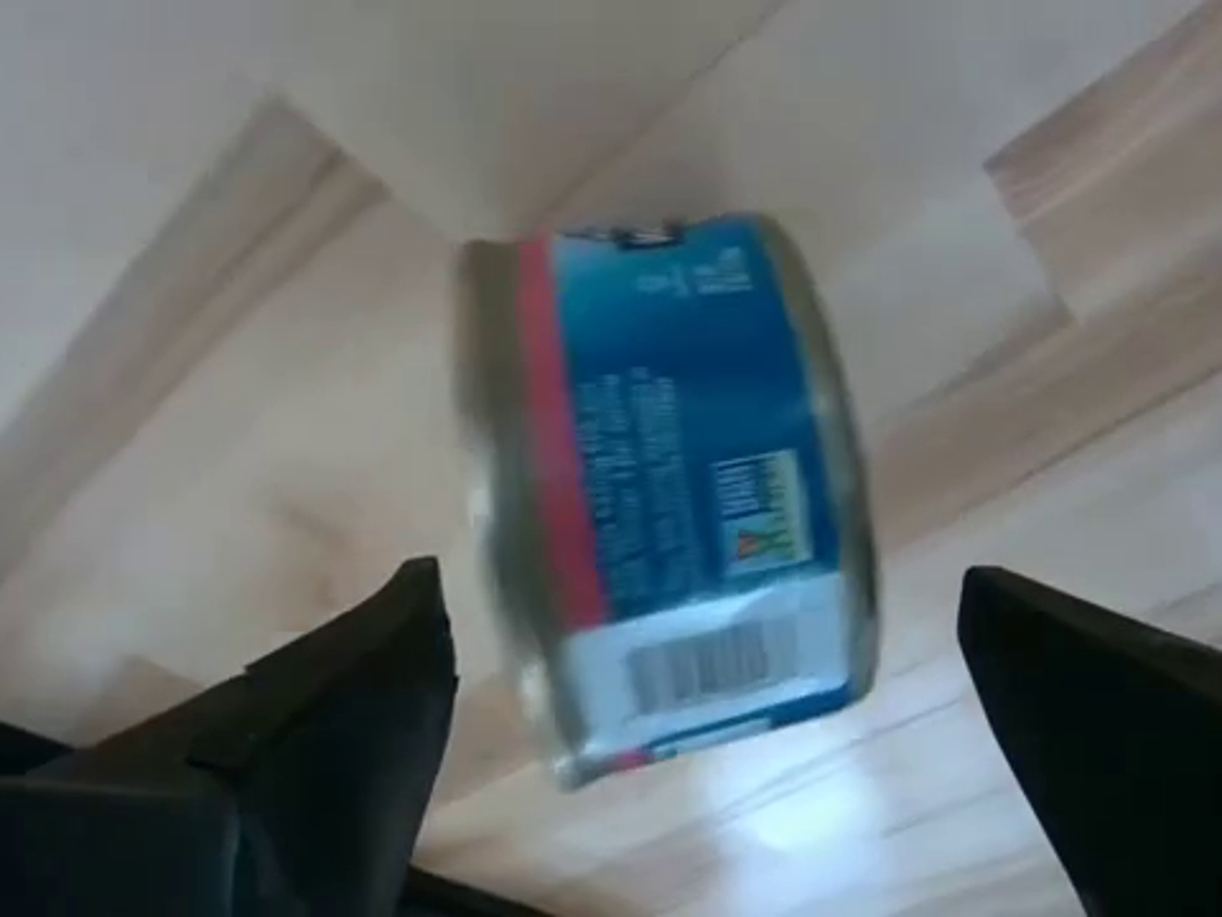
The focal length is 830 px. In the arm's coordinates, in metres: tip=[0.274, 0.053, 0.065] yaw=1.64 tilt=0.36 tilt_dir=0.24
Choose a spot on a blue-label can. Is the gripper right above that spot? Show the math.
Blue-label can: at (675, 497)
Spot straight below the gripper: (724, 603)
Offset right in the image ≈ -0.007 m
Offset up in the image ≈ 0.025 m
Image right, in the arm's axes = (cos(yaw), sin(yaw)) = (cos(1.64), sin(1.64)) = (-0.069, 0.998)
Image up, in the arm's axes = (-sin(yaw), cos(yaw)) = (-0.998, -0.069)
Move = offset right · image right + offset up · image up = -0.007 · (-0.069, 0.998) + 0.025 · (-0.998, -0.069) = (-0.024, -0.009) m
Target = tip + move = (0.274, 0.053) + (-0.024, -0.009) = (0.250, 0.044) m
Length of the move = √((-0.024)² + (-0.009)²) = 0.026 m
Lined up (within 0.02 m)? 0.026 ≥ 0.02, so no
